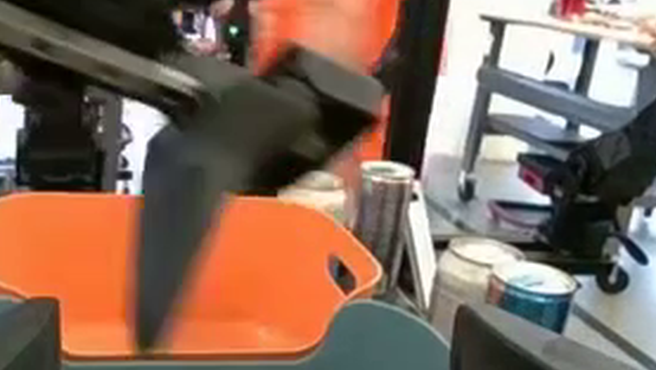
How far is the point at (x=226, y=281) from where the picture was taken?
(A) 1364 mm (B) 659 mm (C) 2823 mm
(B) 659 mm
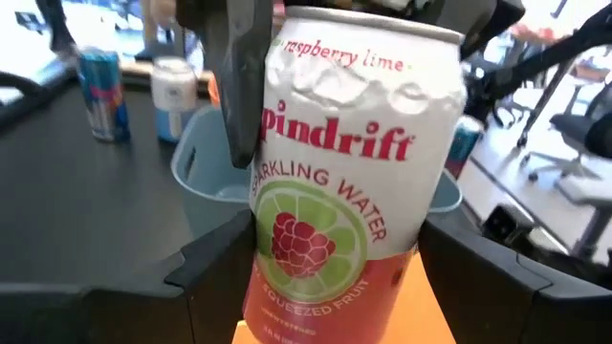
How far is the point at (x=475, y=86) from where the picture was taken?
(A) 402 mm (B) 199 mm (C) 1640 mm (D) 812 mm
(D) 812 mm
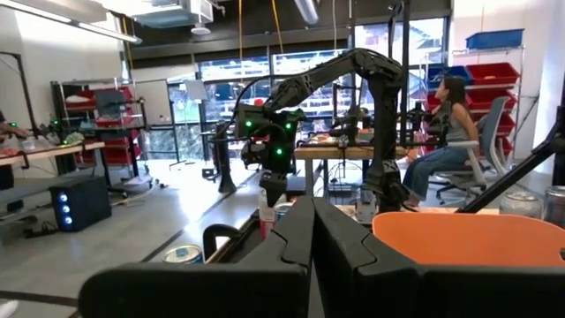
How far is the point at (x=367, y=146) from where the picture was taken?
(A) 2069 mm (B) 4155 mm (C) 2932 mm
(A) 2069 mm
